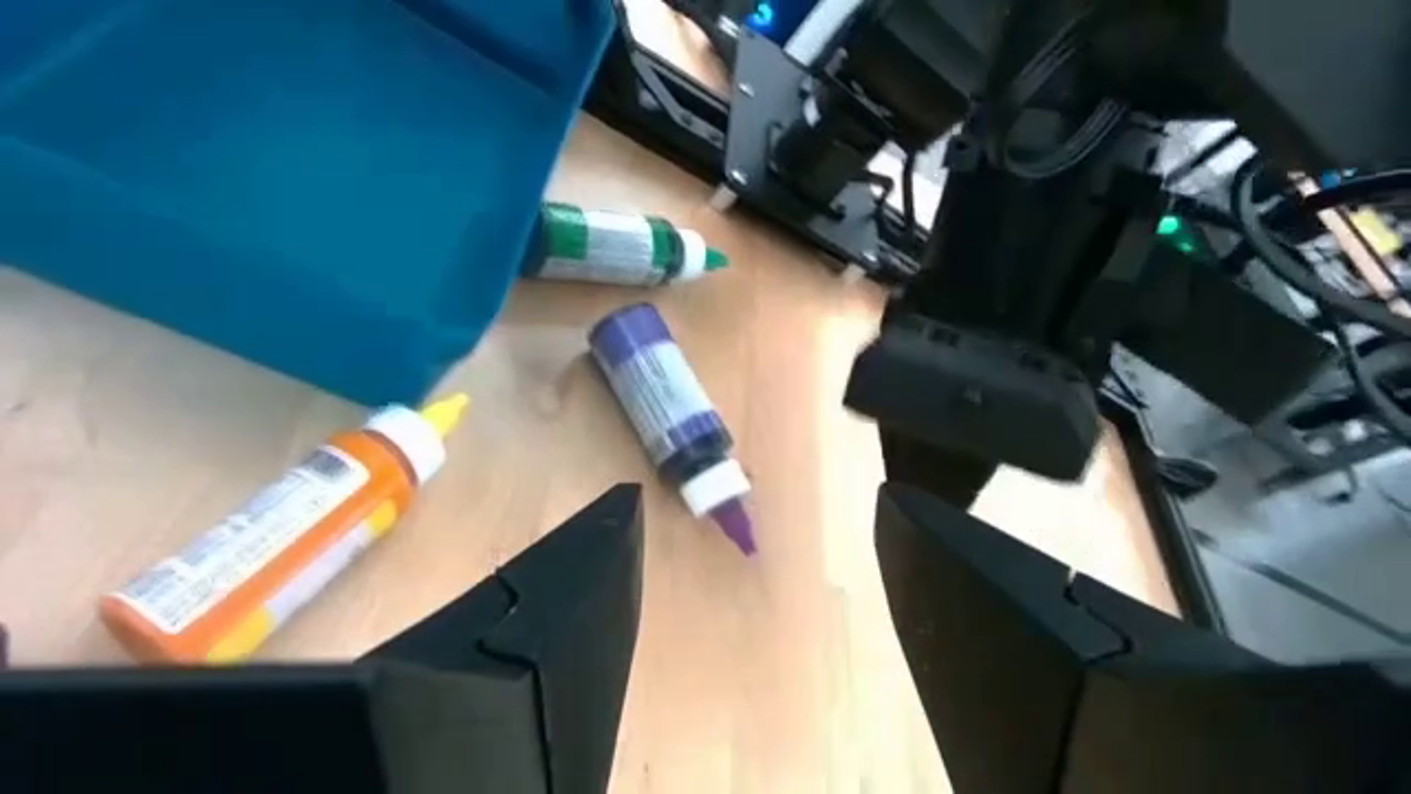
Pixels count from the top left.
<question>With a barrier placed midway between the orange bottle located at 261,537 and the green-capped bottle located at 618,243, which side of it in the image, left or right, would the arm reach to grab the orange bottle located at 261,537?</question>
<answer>left</answer>
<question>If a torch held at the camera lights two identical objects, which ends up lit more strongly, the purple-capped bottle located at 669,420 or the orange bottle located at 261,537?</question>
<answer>the orange bottle</answer>
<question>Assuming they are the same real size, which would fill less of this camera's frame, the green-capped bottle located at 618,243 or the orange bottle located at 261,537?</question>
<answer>the green-capped bottle</answer>
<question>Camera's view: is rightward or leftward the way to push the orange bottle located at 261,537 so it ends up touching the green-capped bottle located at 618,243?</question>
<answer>rightward</answer>
